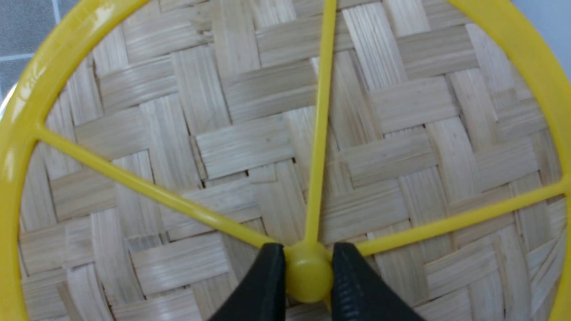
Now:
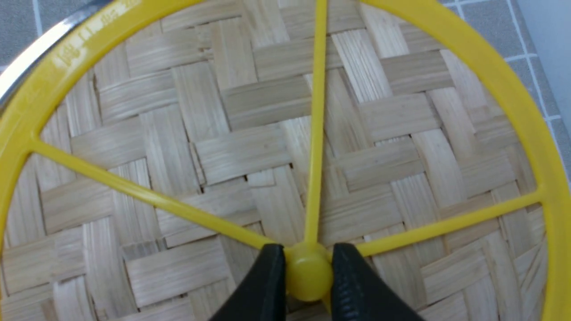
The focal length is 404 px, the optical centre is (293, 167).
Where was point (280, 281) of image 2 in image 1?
on the gripper
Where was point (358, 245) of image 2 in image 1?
moved
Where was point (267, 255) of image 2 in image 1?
on the gripper
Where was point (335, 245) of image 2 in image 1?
on the gripper
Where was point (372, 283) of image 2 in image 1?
on the gripper
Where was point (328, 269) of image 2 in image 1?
on the gripper
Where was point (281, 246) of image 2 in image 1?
on the gripper
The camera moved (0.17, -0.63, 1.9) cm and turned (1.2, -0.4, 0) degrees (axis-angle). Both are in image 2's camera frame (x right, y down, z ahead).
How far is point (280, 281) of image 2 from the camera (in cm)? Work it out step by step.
In image 1: it moves with the camera, so can't triangulate
Depth by eye ≈ 9.6 cm
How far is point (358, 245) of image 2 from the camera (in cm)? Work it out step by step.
In image 1: it moved, so can't triangulate
Depth by eye ≈ 13.1 cm
